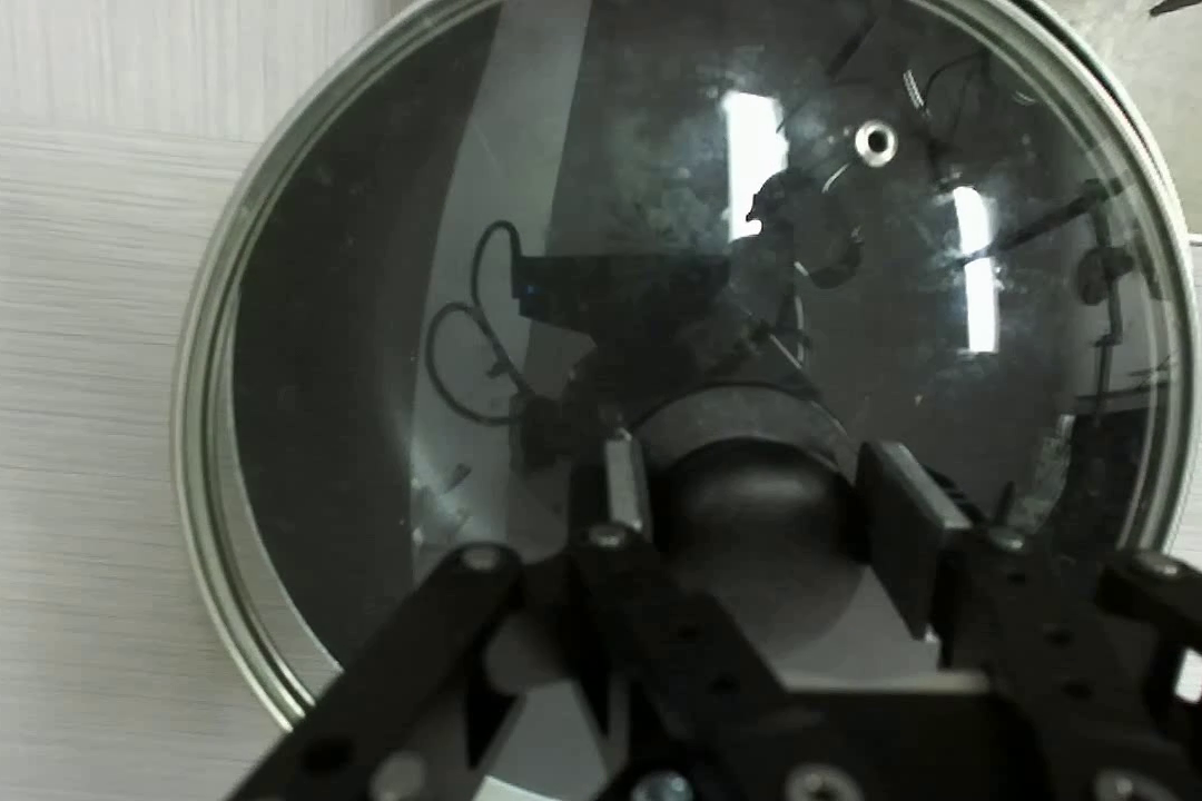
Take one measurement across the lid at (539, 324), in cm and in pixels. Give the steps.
Physical size: about 24.5 cm
Edges: (181, 395), (1173, 200)
Size in pixels = sqrt((1173 - 181)^2 + (395 - 200)^2) = 1011 px
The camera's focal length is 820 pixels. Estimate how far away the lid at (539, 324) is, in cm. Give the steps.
Depth = focal length * physical size / size in pixels = 820 * 24.5 / 1011 = 19.9 cm
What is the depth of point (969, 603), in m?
0.12
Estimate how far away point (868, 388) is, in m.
0.21
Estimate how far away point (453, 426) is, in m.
0.21
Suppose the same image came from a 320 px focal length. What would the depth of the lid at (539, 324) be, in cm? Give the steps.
Depth = focal length * physical size / size in pixels = 320 * 24.5 / 1011 = 7.8 cm
